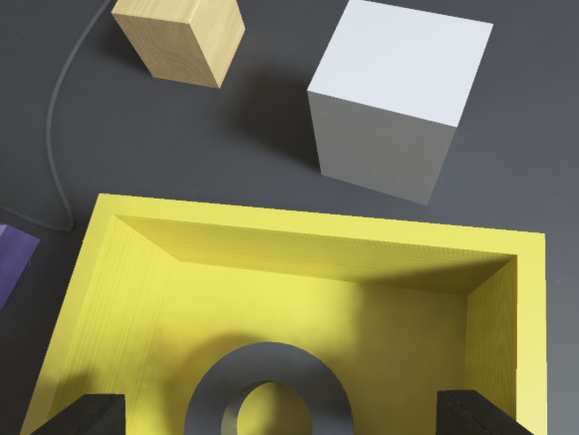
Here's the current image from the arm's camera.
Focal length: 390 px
horizontal and vertical gripper correction for the block at pixel 393,96 (centimeters):
right: 3.6 and up: 9.7
TCP aim correction toward the block at pixel 182,34 (centimeters):
left: 4.5 and up: 14.3
EE-frame delta to point 3,138 (centimeters):
left: 15.6, up: 10.6 and forward: 13.1
